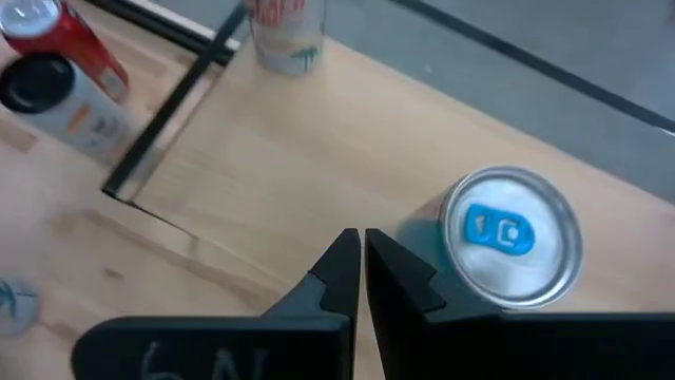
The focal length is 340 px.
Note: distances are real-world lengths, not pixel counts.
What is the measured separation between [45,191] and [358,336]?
1.260ft

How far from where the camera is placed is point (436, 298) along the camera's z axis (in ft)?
0.208

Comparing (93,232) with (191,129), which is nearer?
(191,129)

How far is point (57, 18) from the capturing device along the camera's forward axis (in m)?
0.309

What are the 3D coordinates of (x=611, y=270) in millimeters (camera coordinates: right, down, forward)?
(211, 64, 259)

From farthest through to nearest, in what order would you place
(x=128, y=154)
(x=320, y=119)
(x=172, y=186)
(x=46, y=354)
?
(x=46, y=354) > (x=320, y=119) > (x=172, y=186) > (x=128, y=154)

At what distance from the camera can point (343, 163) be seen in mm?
267

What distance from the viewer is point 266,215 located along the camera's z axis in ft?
0.822

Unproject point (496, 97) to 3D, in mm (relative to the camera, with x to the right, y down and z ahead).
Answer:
(691, -381, 1466)

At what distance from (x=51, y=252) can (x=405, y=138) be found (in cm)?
38.9

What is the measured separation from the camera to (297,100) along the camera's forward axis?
277mm

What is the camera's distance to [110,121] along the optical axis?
11.97 inches

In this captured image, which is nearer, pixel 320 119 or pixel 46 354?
pixel 320 119

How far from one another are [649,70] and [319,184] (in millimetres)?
2040

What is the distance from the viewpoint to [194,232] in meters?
0.243

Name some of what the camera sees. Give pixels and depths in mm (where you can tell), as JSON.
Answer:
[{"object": "shelf", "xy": [317, 170], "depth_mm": 263}, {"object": "blue-tabbed can", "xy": [508, 234]}]

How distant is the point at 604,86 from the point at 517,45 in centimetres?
43.0

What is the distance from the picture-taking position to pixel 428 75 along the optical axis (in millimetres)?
1465
